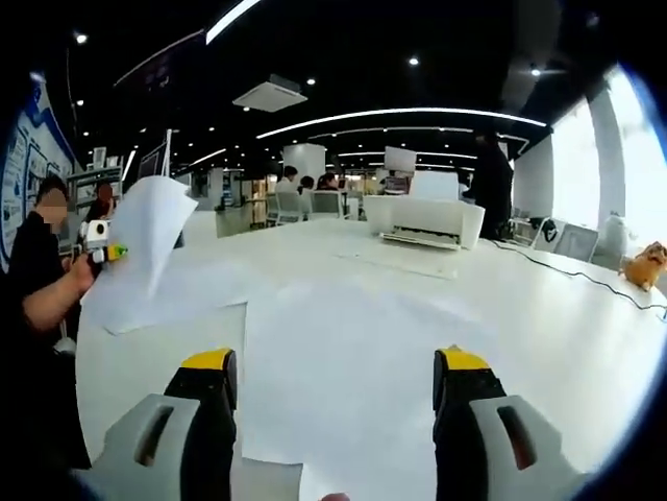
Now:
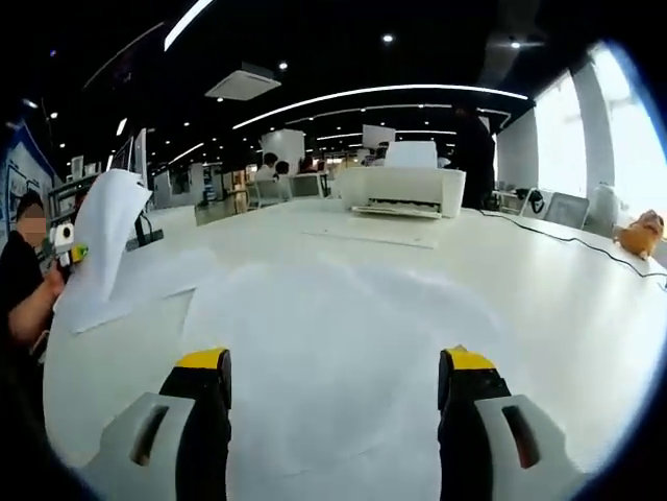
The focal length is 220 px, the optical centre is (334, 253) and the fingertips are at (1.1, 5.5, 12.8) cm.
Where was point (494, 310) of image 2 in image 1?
[503, 340]
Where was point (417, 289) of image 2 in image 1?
[436, 316]
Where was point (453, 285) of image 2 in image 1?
[469, 315]
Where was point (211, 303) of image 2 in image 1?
[256, 316]
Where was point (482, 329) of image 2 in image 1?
[491, 352]
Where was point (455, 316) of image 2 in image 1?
[470, 340]
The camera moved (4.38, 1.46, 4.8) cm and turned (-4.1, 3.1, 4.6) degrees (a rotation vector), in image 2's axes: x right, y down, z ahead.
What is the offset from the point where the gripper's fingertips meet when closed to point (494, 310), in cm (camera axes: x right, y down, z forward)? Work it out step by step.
Same point in image 1: (503, 340)
Lens distortion: too large to triangulate
Depth ≈ 17.5 cm
Right of the camera ≈ 16.3 cm
Down from the camera ≈ 5.8 cm
From the fingertips = (right, down, depth) - fingertips = (16.3, 5.8, 17.5) - (1.1, 5.5, 12.8) = (15.2, 0.3, 4.7) cm
Would the fingertips close on that exact spot? no
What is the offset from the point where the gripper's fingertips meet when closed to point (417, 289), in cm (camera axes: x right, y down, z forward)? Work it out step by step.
Same point in image 1: (436, 316)
Lens distortion: too large to triangulate
Depth ≈ 23.3 cm
Right of the camera ≈ 9.3 cm
Down from the camera ≈ 4.0 cm
From the fingertips = (right, down, depth) - fingertips = (9.3, 4.0, 23.3) - (1.1, 5.5, 12.8) = (8.2, -1.5, 10.5) cm
Would the fingertips close on that exact spot? no
